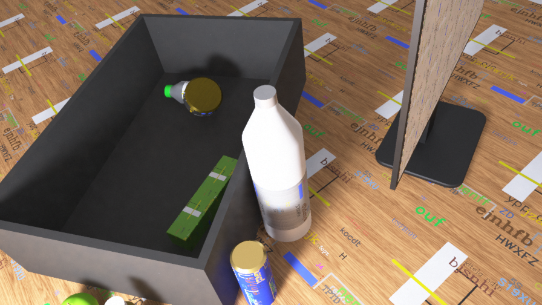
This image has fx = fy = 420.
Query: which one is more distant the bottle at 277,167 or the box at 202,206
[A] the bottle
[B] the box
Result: [B]
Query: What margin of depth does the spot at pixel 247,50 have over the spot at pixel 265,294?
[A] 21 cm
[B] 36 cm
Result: [B]
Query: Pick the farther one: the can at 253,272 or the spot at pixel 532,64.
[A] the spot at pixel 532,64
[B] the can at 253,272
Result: [A]
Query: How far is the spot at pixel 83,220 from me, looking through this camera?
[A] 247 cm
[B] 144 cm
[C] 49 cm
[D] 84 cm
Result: [D]
